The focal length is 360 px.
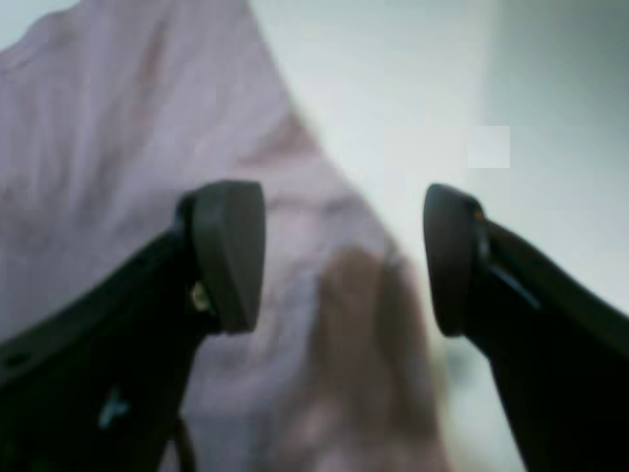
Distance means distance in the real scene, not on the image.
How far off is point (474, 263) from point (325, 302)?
79 mm

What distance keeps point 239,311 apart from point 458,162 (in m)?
0.110

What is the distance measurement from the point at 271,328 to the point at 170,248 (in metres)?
0.076

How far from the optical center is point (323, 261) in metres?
0.151

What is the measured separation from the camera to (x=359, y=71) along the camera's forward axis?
0.538ft

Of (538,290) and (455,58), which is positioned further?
(455,58)

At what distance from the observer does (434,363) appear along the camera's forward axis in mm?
135

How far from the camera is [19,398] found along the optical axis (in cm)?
4.9

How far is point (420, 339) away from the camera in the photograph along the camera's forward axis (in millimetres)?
138

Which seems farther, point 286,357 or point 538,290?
point 286,357

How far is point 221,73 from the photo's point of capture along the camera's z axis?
17.6 centimetres

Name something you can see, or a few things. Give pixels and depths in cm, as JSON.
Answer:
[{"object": "shirt", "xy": [120, 164], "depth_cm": 17.6}]

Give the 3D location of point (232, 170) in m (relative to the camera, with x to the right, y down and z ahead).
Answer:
(-0.037, -0.030, 0.166)

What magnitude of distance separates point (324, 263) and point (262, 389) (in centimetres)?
5.6

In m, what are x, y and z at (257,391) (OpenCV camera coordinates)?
(-0.022, 0.062, 0.146)

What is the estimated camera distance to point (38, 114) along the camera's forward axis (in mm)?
188

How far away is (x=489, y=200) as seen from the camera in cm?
14.3

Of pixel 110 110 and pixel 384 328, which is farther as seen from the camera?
pixel 110 110
